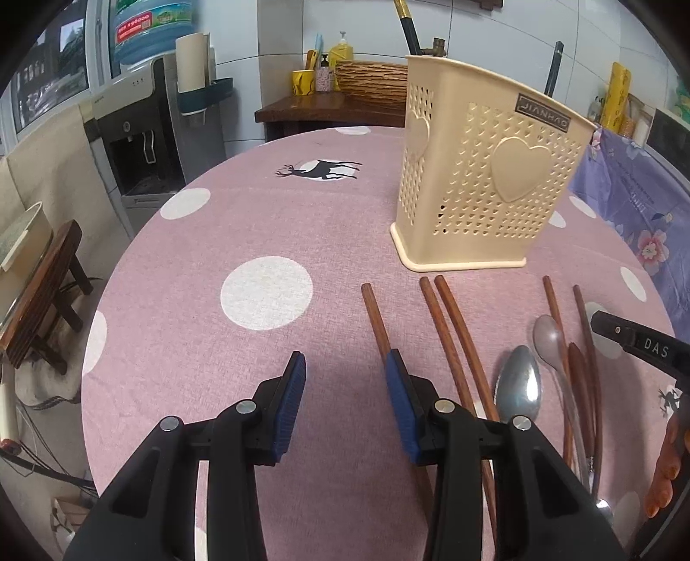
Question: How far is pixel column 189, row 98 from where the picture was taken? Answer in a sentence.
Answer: Measured from the camera, pixel column 189, row 98 is 44.6 cm away.

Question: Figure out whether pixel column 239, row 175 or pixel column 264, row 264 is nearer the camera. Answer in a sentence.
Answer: In the depth comparison of pixel column 264, row 264 and pixel column 239, row 175, the closer one is pixel column 264, row 264.

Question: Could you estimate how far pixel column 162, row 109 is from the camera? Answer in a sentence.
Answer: Pixel column 162, row 109 has a depth from the camera of 42.4 cm.

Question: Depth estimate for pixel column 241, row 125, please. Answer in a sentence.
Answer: Judging by eye, pixel column 241, row 125 is 70.4 cm from the camera.

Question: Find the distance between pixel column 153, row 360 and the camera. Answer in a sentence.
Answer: Pixel column 153, row 360 lies at roughly 14.4 cm from the camera.

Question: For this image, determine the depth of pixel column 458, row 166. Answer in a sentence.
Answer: Relative to the camera, pixel column 458, row 166 sits at a depth of 13.4 cm.

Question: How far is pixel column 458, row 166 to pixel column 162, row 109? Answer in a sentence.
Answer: The estimated distance from pixel column 162, row 109 to pixel column 458, row 166 is 70.9 cm.

